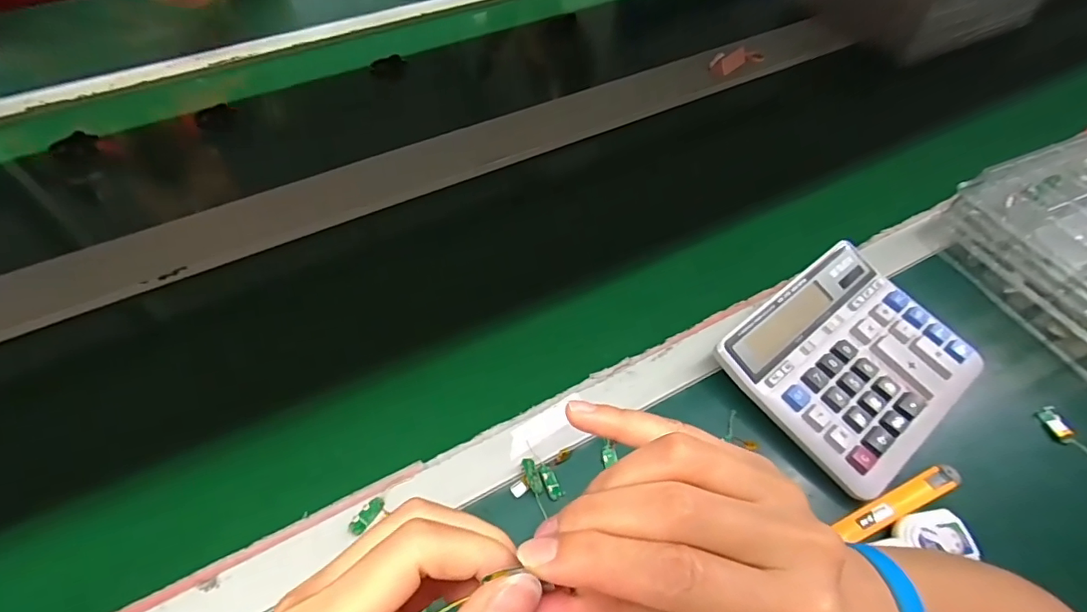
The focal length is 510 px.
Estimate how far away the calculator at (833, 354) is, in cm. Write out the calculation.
Endpoints: (779, 291), (928, 437)
True size ≈ 17.7 cm
Size in pixels = √((928 - 779)² + (437 - 291)²) = 209 px
Distance from the camera = focal length × true size / size in pixels = 510 × 17.7 / 209 = 43.2 cm
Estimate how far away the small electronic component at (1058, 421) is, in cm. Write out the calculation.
Endpoints: (1042, 407), (1068, 439)
True size ≈ 3.4 cm
Size in pixels = √((1068 - 1042)² + (439 - 407)²) = 41 px
Distance from the camera = focal length × true size / size in pixels = 510 × 3.4 / 41 = 42.3 cm
